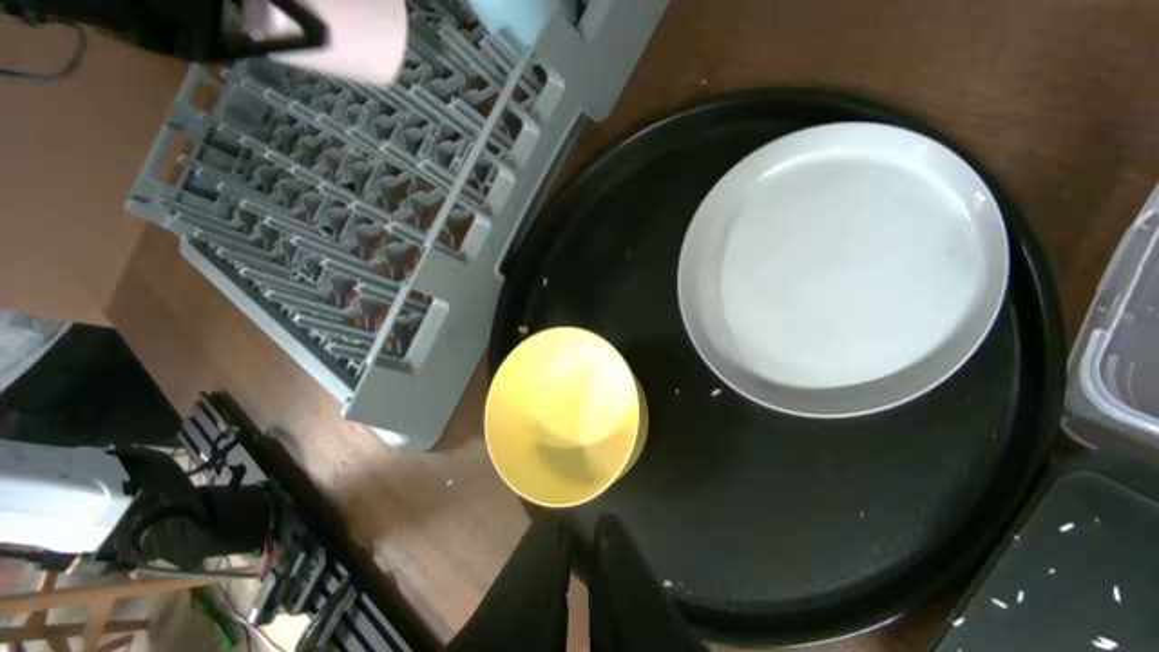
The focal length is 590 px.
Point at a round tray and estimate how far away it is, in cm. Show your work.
Location: (810, 524)
Opposite edges: (672, 117), (910, 609)
Size in the image = √((910 - 672)² + (609 - 117)²) = 547 px
Actual size ≈ 35.0 cm
Distance = focal length · actual size / size in the image = 590 · 35.0 / 547 = 37.8 cm
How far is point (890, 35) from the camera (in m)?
0.396
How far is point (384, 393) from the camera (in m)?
0.439
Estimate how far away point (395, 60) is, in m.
0.414
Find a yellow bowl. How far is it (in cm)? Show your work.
Location: (565, 419)
Opposite edges: (512, 352), (611, 484)
Size in the image = √((611 - 512)² + (484 - 352)²) = 165 px
Actual size ≈ 11.5 cm
Distance = focal length · actual size / size in the image = 590 · 11.5 / 165 = 41.1 cm
